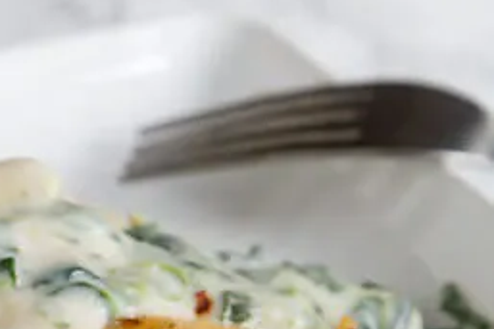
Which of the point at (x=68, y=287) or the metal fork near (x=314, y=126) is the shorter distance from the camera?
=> point at (x=68, y=287)
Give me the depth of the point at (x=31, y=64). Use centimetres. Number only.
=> 69.7
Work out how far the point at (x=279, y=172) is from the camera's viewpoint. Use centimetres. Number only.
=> 68.4
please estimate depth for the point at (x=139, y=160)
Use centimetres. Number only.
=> 68.9
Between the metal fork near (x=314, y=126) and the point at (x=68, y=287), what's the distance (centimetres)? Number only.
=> 11.7
